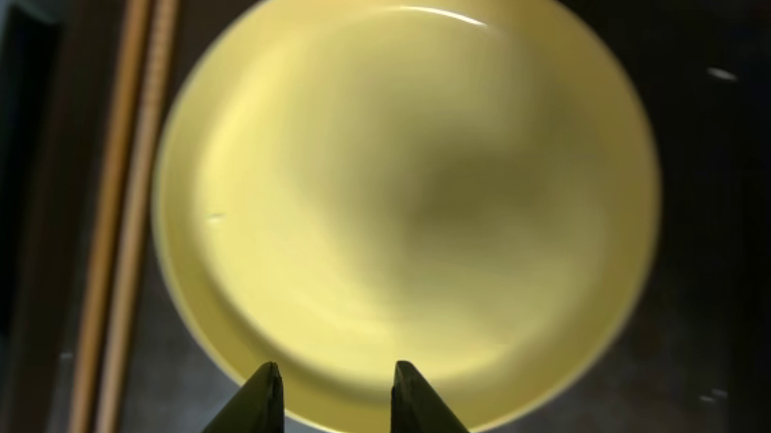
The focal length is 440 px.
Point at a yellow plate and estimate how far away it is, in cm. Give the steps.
Location: (406, 192)
Edges: (154, 217), (655, 217)
Span in the image = 655 − 154 = 501 px
Physical span ≈ 19.0 cm
Depth = focal length × physical span / span in the image = 440 × 19.0 / 501 = 16.7 cm
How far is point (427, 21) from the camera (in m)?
0.180
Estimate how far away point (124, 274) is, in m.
0.198
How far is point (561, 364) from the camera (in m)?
0.158
